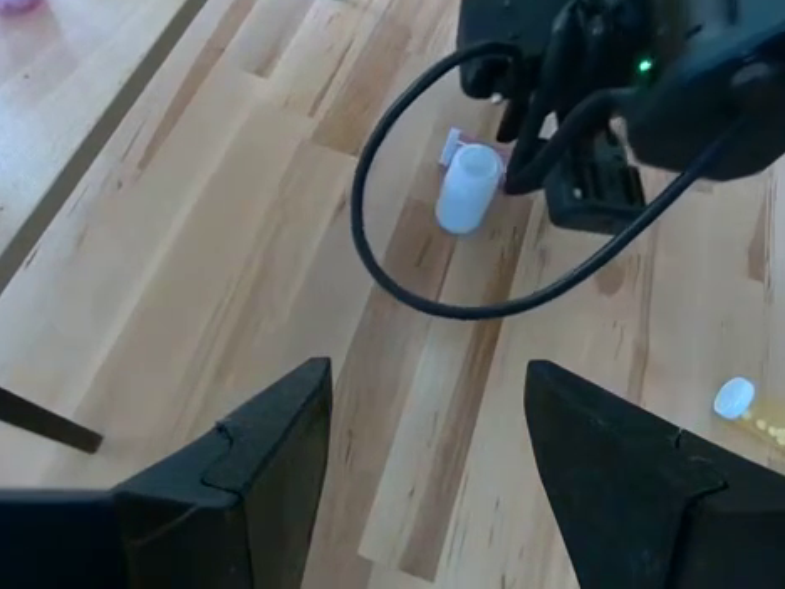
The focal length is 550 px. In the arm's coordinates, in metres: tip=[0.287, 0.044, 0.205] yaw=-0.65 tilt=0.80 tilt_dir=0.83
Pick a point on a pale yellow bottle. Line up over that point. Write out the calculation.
Pale yellow bottle: at (748, 410)
Going straight down, the gripper lands at: (373, 493)
Error right in the picture ≈ 0.243 m
Error up in the picture ≈ 0.053 m
Picture right, in the arm's axes = (cos(yaw), sin(yaw)) = (cos(-0.65), sin(-0.65)) = (0.796, -0.605)
Picture up, in the arm's axes = (-sin(yaw), cos(yaw)) = (0.605, 0.796)
Move = error right · picture right + error up · picture up = 0.243 · (0.796, -0.605) + 0.053 · (0.605, 0.796) = (0.225, -0.105) m
Goal = tip + move = (0.287, 0.044) + (0.225, -0.105) = (0.512, -0.061) m
Length of the move = √(0.225² + (-0.105)²) = 0.248 m
Lined up before moving (within 0.02 m)? 0.248 ≥ 0.02, so no
